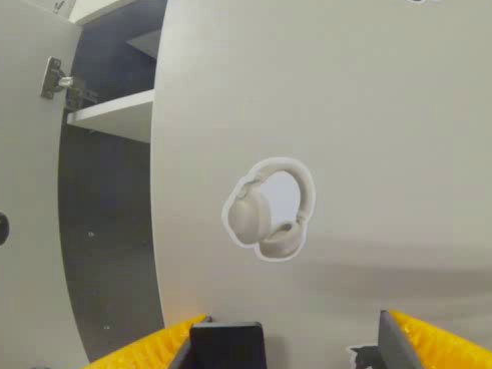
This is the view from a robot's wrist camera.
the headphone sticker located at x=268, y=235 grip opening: 1.9 inches
